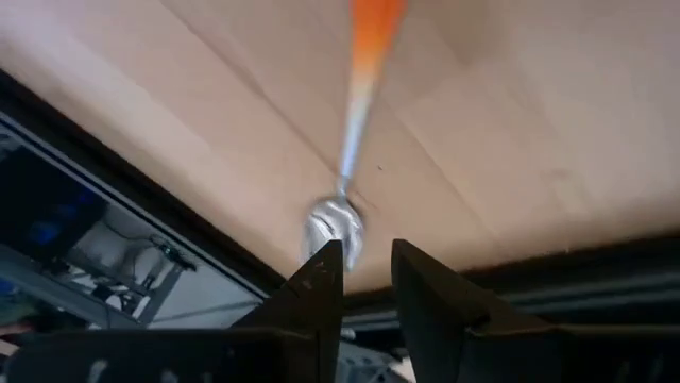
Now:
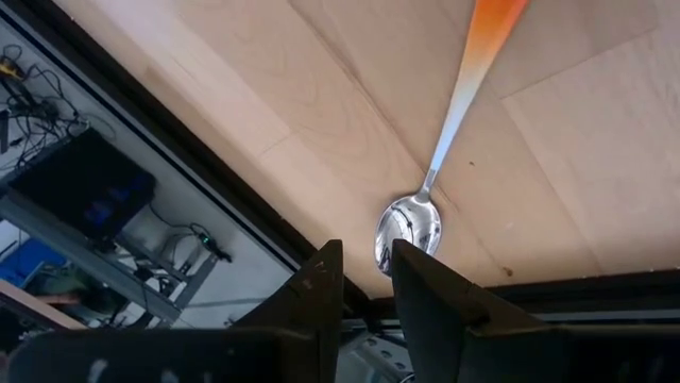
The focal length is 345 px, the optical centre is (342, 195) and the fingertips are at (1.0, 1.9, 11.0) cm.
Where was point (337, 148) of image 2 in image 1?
[255, 160]
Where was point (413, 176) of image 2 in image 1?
[329, 182]
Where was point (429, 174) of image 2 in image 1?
[342, 180]
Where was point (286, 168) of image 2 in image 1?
[212, 182]
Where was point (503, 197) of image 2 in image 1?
[413, 198]
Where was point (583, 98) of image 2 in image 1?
[462, 107]
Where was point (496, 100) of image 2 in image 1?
[390, 112]
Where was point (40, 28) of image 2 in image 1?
out of view
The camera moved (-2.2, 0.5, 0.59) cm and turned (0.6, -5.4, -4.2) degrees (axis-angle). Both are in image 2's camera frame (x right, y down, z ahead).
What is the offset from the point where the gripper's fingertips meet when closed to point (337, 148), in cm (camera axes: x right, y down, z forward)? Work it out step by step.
Same point in image 1: (255, 160)
Lens distortion: small
Corrected for the turn = (255, 160) rotated by (-0.6, 5.4, 4.2) degrees = (292, 159)
Parallax in x = 292 − 337 = -45 px
Pixels from centre = 292 − 342 = -50 px
Depth = (focal length × move right − pixels from centre × move ahead) ÷ parallax = (345 × (-2.2) − (-50) × 0.59) ÷ (-45) = (-759 − (-29.5)) ÷ (-45) = -729.5 ÷ (-45) = 16.2 cm
Right of the camera = (x − centre x) × depth ÷ focal length = (337 − 342) × 16.2 ÷ 345 = -0.2 cm
Down from the camera = (y − centre y) × depth ÷ focal length = (148 − 195) × 16.2 ÷ 345 = -2.2 cm
Offset = (right, down, depth) − fingertips = (-0.2, -2.2, 16.2) − (1.0, 1.9, 11.0) = (-1.2, -4.1, 5.2) cm
Between the fingers? no
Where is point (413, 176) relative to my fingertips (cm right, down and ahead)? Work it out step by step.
Same point in image 1: (329, 182)
Lens distortion: small
Corrected for the turn = (329, 182) rotated by (-0.6, 5.4, 4.2) degrees = (362, 186)
Parallax in x = 362 − 413 = -51 px
Pixels from centre = 362 − 342 = 20 px
Depth = (focal length × move right − pixels from centre × move ahead) ÷ parallax = (345 × (-2.2) − 20 × 0.59) ÷ (-51) = (-759 − 11.8) ÷ (-51) = -770.8 ÷ (-51) = 15.1 cm
Right of the camera = (x − centre x) × depth ÷ focal length = (413 − 342) × 15.1 ÷ 345 = 3.1 cm
Down from the camera = (y − centre y) × depth ÷ focal length = (176 − 195) × 15.1 ÷ 345 = -0.8 cm
Offset = (right, down, depth) − fingertips = (3.1, -0.8, 15.1) − (1.0, 1.9, 11.0) = (2.1, -2.7, 4.1) cm
Between the fingers? no
